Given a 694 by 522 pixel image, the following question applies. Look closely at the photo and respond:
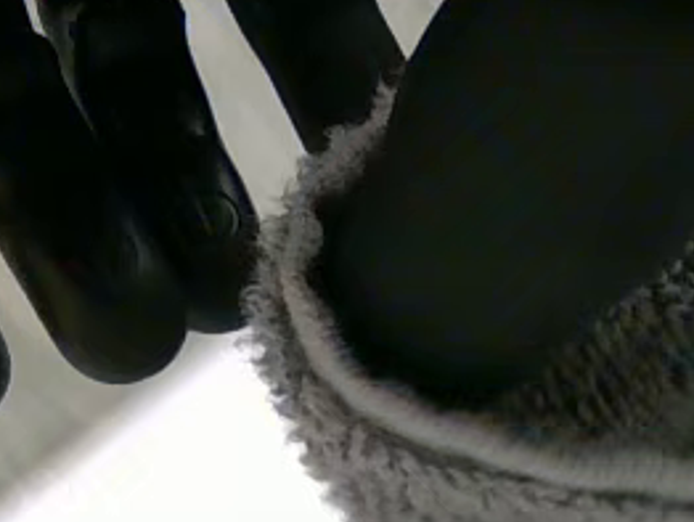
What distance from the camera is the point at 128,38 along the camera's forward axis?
0.141 m

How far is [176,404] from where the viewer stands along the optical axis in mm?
587

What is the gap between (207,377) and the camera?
23.68 inches

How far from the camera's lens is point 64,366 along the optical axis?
23.05 inches

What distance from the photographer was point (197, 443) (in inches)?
20.47

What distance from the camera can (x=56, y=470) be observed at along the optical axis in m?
0.575

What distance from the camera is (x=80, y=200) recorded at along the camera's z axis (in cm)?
12.6

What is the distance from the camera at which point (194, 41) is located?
63.7 centimetres
